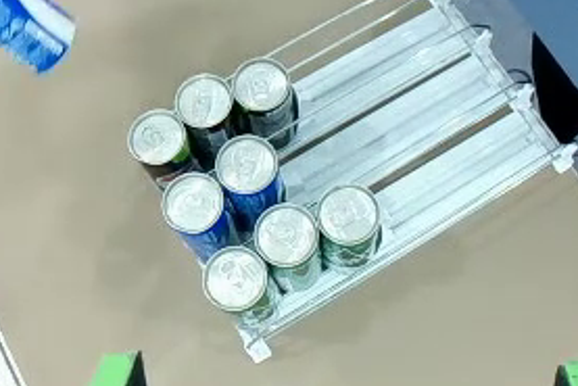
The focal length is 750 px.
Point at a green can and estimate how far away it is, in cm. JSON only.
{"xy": [349, 209], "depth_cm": 60.1}
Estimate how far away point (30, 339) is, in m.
0.707
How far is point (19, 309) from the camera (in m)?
0.717
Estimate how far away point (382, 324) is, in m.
0.707
